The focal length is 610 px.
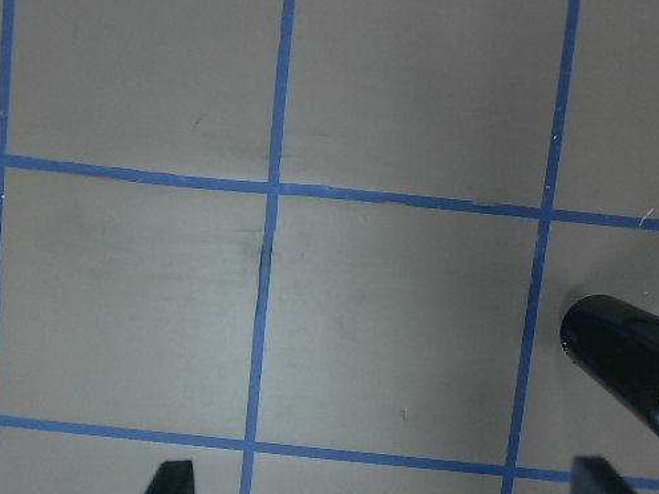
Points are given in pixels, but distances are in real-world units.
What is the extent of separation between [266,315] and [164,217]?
126mm

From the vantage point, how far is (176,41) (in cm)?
52.9

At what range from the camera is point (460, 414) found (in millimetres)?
559

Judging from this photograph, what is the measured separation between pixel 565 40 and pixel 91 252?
453 mm

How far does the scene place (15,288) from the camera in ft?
1.814

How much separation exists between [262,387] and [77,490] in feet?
0.657

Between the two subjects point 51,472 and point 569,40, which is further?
point 51,472

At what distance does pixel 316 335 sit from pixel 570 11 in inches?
13.99

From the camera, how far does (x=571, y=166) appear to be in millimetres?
535

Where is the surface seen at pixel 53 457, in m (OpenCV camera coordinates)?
(-0.255, 0.195, 0.569)

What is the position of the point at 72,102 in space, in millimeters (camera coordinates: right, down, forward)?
(-223, -125, 535)

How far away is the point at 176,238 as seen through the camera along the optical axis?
0.546 m

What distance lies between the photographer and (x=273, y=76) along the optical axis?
53.0 cm

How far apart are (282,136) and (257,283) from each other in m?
0.132

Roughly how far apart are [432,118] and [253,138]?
0.514ft

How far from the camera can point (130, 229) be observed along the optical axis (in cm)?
54.6

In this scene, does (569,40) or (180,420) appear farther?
(180,420)

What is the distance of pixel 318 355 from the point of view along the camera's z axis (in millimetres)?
555

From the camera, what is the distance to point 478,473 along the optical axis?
22.21 inches

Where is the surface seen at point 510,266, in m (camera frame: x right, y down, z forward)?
(0.161, 0.017, 0.544)
